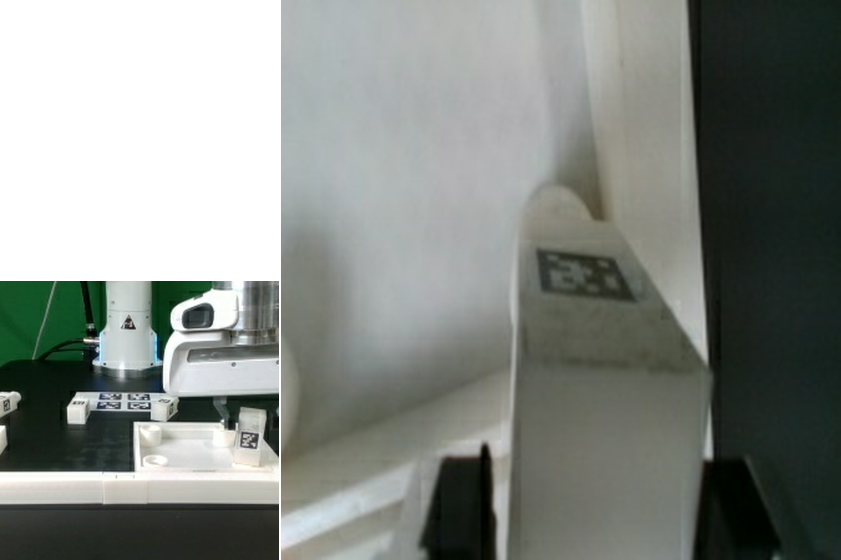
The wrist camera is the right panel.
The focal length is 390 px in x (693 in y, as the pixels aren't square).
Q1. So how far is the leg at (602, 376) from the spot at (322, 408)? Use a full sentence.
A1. The distance separating the leg at (602, 376) and the spot at (322, 408) is roughly 13.3 cm.

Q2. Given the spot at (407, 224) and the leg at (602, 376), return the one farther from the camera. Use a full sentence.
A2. Seen from the camera, of the spot at (407, 224) and the leg at (602, 376) the further one is the spot at (407, 224).

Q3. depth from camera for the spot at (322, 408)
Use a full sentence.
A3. From the lens, the spot at (322, 408) is about 14.9 cm away.

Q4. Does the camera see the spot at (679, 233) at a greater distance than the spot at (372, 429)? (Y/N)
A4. N

